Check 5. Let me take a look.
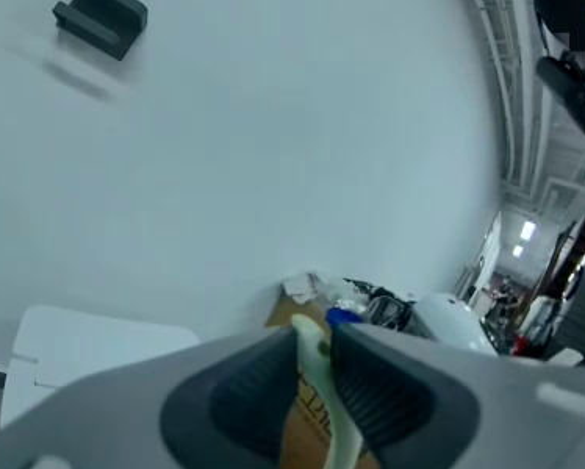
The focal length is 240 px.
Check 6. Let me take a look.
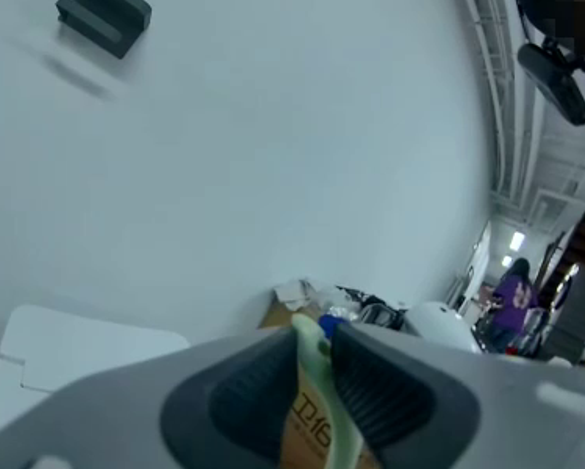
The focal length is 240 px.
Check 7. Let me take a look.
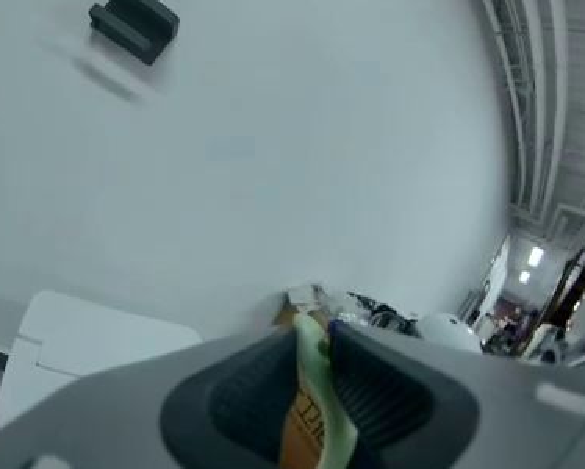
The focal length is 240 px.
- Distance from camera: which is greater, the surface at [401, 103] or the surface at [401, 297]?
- the surface at [401, 297]
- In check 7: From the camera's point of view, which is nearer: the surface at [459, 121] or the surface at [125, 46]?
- the surface at [125, 46]
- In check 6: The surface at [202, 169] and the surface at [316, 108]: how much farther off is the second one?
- about 109 millimetres
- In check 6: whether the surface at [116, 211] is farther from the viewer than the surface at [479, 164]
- no
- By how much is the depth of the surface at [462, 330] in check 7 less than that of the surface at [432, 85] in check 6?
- 352 millimetres
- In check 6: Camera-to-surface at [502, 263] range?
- about 4036 millimetres
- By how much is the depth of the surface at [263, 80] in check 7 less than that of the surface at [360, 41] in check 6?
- 108 millimetres
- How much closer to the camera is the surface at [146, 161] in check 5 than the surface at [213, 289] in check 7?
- 244 millimetres
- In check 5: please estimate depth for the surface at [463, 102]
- about 1197 millimetres
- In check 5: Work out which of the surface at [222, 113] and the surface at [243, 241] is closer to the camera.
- the surface at [222, 113]
